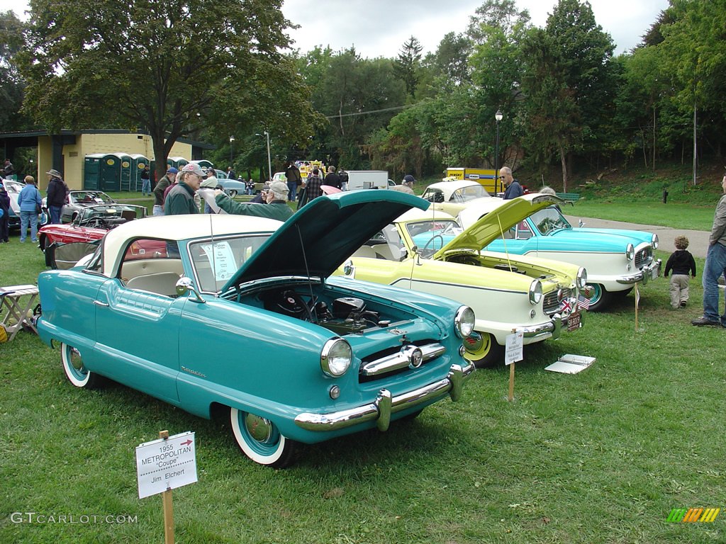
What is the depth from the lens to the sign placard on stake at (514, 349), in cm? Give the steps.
Edges: (515, 330), (514, 363)
True span parallel to the image plane ≈ 28.4 cm
Apparent span = √((515 - 514)² + (363 - 330)²) = 33 px
Focal length ≈ 600 px
Depth = focal length × true span / apparent span = 600 × 28.4 / 33 = 516.4 cm
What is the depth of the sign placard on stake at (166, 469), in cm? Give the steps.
Edges: (194, 432), (139, 498)
True span parallel to the image plane ≈ 39.7 cm
Apparent span = √((194 - 139)² + (498 - 432)²) = 86 px
Depth = focal length × true span / apparent span = 600 × 39.7 / 86 = 277.0 cm
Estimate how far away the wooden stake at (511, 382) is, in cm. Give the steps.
Edges: (512, 362), (510, 401)
True span parallel to the image plane ≈ 34.0 cm
Apparent span = √((512 - 510)² + (401 - 362)²) = 39 px
Depth = focal length × true span / apparent span = 600 × 34.0 / 39 = 523.1 cm
